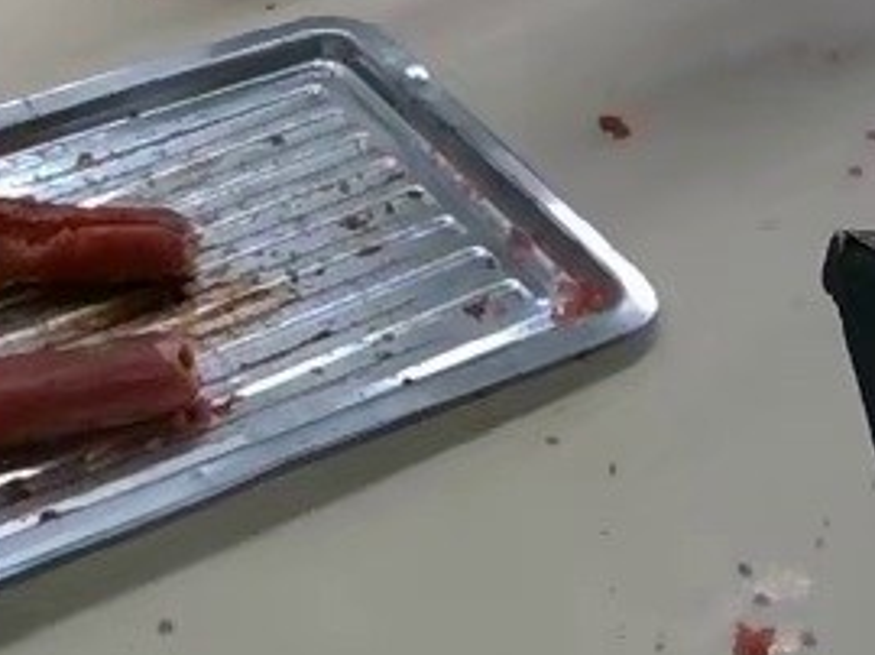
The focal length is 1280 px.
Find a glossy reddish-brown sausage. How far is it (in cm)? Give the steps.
Position in the image: (37, 397)
Edge pixels: (60, 351), (72, 438)
Size in the image = √((72 − 60)² + (438 − 351)²) = 88 px
Physical size ≈ 1.6 cm
Distance from the camera = focal length × physical size / size in the image = 1280 × 1.6 / 88 = 23.3 cm
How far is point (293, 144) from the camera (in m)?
0.327
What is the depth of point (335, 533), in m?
0.225
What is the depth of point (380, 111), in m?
0.339
